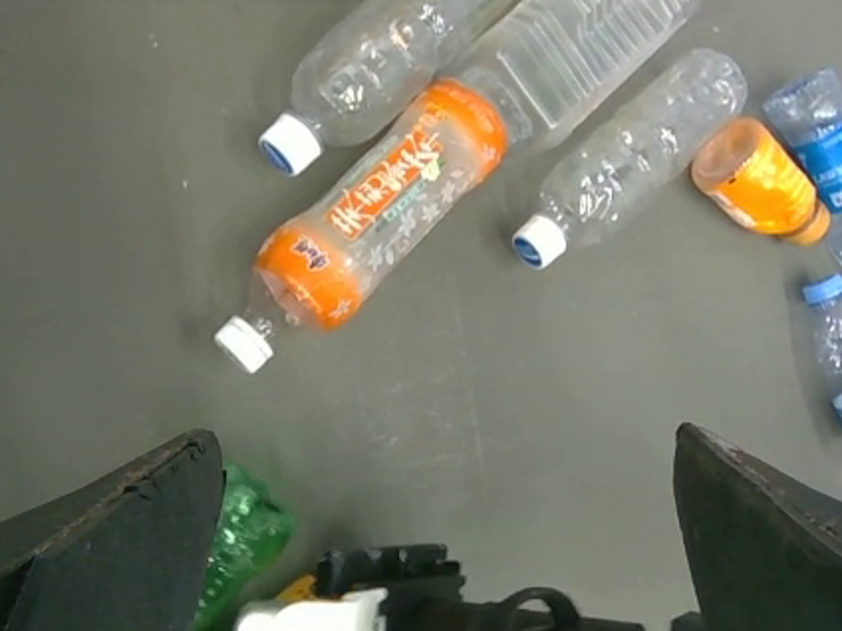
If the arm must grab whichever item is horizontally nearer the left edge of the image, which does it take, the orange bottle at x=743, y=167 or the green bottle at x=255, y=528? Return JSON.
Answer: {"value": "the green bottle"}
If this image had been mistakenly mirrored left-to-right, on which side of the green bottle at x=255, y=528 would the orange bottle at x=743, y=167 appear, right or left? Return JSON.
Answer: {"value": "left"}
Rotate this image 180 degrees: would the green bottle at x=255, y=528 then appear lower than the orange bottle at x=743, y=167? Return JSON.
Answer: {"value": "no"}
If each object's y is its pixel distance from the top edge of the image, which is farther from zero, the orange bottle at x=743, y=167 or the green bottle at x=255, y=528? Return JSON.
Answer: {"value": "the green bottle"}
